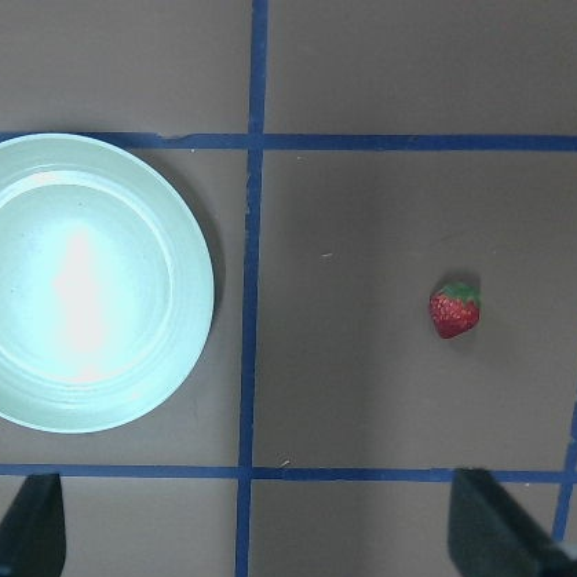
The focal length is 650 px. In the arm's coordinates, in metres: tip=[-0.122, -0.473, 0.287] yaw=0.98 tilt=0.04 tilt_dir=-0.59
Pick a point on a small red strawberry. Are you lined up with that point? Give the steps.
Small red strawberry: pixel (453, 309)
Spot straight below the gripper: (235, 282)
Offset right in the image ≈ 0.141 m
Offset up in the image ≈ -0.015 m
Image right, in the arm's axes = (cos(yaw), sin(yaw)) = (cos(0.98), sin(0.98)) = (0.557, 0.830)
Image up, in the arm's axes = (-sin(yaw), cos(yaw)) = (-0.830, 0.557)
Move = offset right × image right + offset up × image up = 0.141 × (0.557, 0.830) + (-0.015) × (-0.830, 0.557) = (0.091, 0.109) m
Target = tip + move = (-0.122, -0.473) + (0.091, 0.109) = (-0.031, -0.364) m
Distance to move = √(0.091² + 0.109²) = 0.142 m
Lined up (within 0.02 m)? 0.142 ≥ 0.02, so no
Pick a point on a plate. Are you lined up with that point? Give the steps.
Plate: pixel (62, 274)
Spot straight below the gripper: (235, 282)
Offset right in the image ≈ -0.117 m
Offset up in the image ≈ 0.009 m
Image right, in the arm's axes = (cos(yaw), sin(yaw)) = (cos(0.98), sin(0.98)) = (0.557, 0.830)
Image up, in the arm's axes = (-sin(yaw), cos(yaw)) = (-0.830, 0.557)
Move = offset right × image right + offset up × image up = -0.117 × (0.557, 0.830) + 0.009 × (-0.830, 0.557) = (-0.073, -0.092) m
Target = tip + move = (-0.122, -0.473) + (-0.073, -0.092) = (-0.195, -0.565) m
Distance to move = √((-0.073)² + (-0.092)²) = 0.117 m
Lined up (within 0.02 m)? 0.117 ≥ 0.02, so no
